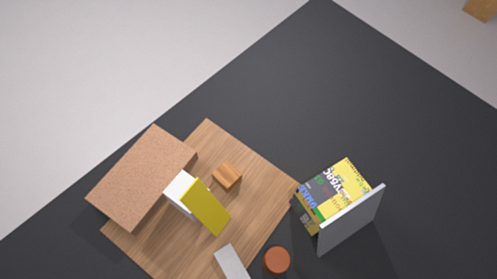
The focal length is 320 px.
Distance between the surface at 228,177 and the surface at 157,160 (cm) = 15.2
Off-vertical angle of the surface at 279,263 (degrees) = 90
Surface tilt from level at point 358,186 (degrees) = 0
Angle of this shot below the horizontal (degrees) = 64
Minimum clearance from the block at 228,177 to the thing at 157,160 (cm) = 5.3
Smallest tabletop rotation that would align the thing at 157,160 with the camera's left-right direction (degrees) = 56
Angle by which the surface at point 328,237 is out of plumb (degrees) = 18
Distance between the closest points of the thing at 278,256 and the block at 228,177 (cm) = 14.3
